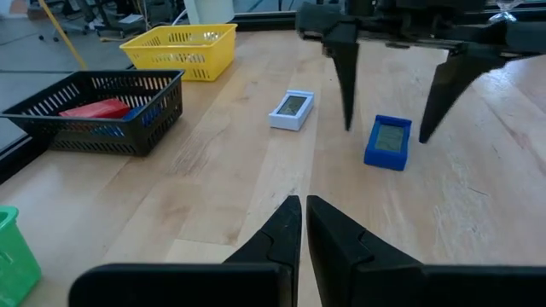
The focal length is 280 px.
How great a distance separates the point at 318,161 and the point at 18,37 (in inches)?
192.36

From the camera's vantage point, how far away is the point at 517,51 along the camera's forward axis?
191 mm

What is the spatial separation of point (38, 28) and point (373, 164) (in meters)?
4.926

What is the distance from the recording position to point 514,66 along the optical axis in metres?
0.379

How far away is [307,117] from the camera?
322 mm

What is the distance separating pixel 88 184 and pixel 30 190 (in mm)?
54

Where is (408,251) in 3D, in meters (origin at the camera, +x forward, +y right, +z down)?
(0.183, 0.089, 0.063)

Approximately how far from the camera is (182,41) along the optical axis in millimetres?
489

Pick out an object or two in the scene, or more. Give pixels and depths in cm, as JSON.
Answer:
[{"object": "white block", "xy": [291, 110], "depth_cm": 31.0}]

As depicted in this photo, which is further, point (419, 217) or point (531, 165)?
point (531, 165)

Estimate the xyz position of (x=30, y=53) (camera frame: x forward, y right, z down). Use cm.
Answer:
(315.5, -282.2, -119.7)

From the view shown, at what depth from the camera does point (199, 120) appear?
0.335m

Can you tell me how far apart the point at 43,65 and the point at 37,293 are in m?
3.585

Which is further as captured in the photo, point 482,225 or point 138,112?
point 138,112

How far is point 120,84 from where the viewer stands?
0.343 metres

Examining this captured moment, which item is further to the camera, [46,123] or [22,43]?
[22,43]

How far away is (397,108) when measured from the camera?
320 millimetres

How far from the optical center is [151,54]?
0.406m
